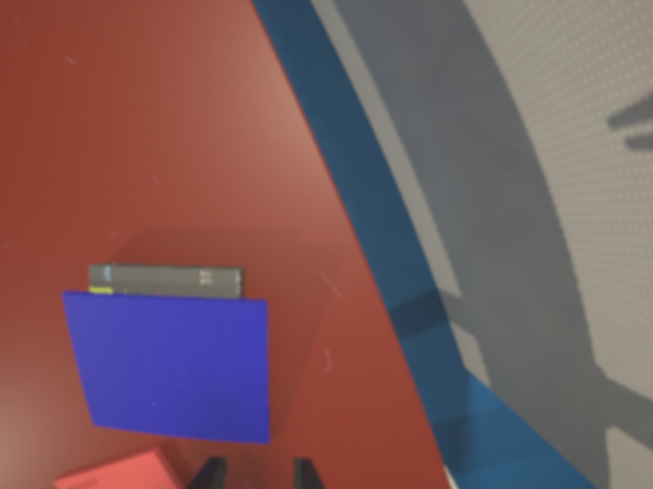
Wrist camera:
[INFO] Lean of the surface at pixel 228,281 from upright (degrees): 90
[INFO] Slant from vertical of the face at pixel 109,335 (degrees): 76
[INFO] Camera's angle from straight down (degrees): 3
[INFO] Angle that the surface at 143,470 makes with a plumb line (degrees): 90
